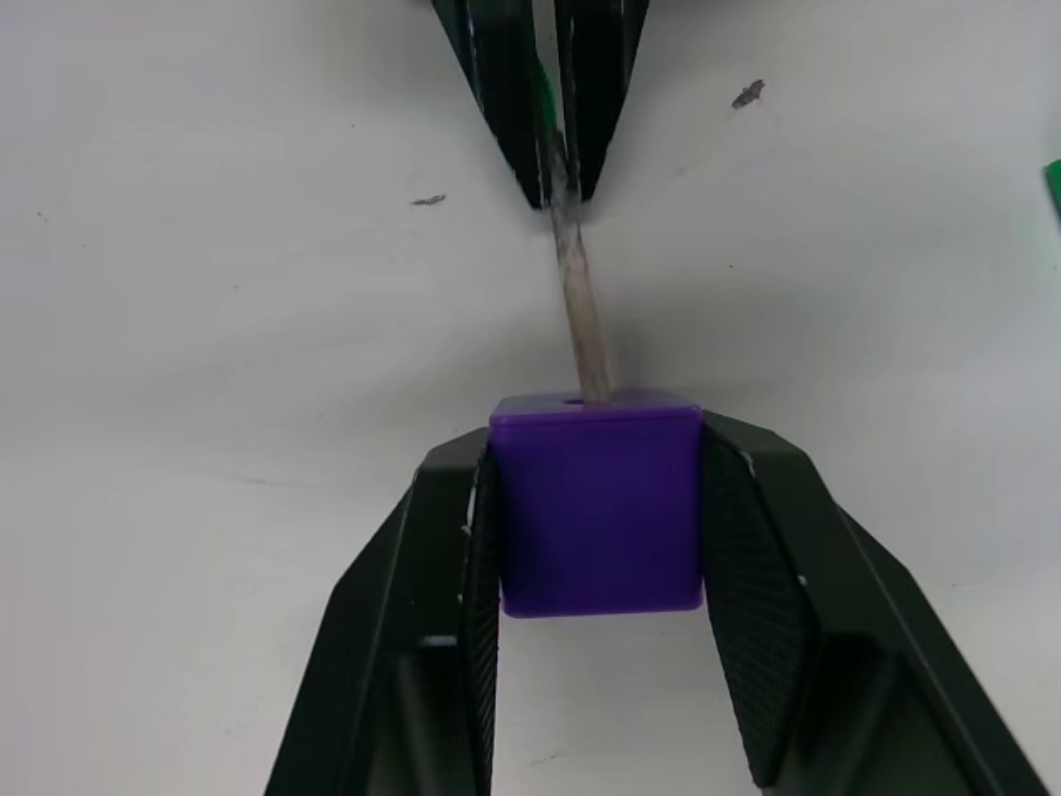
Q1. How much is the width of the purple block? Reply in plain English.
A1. It measures about 2.6 centimetres.

